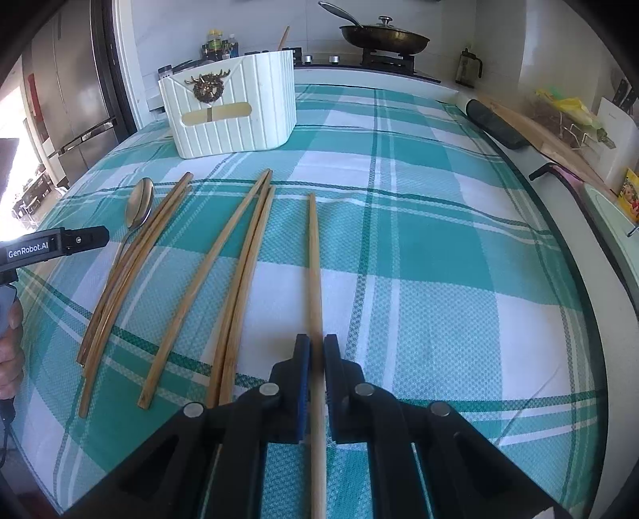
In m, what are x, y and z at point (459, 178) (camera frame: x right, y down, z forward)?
(0.165, -0.112, 0.230)

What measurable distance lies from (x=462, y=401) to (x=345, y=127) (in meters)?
0.354

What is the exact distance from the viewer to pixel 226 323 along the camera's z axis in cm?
13.3

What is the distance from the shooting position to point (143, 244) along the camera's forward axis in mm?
173

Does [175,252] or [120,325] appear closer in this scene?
[120,325]

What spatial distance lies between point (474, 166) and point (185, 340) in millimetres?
362

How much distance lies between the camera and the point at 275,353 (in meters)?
0.125

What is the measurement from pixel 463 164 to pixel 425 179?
9.3cm

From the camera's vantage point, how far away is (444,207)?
196 millimetres

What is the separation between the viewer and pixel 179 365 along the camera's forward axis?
11.9 cm

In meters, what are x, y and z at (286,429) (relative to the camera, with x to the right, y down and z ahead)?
(-0.008, 0.044, 0.061)

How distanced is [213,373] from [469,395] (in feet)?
0.461

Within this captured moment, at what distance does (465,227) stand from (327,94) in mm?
473

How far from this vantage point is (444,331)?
129 millimetres

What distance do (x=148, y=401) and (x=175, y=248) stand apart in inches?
4.67

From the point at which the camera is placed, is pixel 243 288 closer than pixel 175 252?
Yes

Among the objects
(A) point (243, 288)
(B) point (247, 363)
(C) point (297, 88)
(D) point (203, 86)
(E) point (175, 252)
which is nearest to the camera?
(B) point (247, 363)

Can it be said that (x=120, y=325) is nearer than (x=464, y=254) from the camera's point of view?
Yes

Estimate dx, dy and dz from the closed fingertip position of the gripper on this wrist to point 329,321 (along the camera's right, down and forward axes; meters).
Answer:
(0.007, -0.011, 0.007)

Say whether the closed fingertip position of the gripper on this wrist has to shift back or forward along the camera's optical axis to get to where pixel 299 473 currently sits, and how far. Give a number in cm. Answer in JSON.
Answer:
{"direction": "back", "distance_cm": 4.2}

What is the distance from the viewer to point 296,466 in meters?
0.090

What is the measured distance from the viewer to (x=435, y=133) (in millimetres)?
316

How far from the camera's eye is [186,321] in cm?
13.6

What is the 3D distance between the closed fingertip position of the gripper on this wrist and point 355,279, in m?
0.048

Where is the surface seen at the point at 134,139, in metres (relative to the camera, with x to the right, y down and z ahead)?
(-0.446, -0.338, 0.409)

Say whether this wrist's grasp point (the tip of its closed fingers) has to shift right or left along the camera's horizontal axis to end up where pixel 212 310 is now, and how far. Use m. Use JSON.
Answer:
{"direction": "left", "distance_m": 0.064}

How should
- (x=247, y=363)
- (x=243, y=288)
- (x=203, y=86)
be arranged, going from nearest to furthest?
(x=247, y=363), (x=243, y=288), (x=203, y=86)
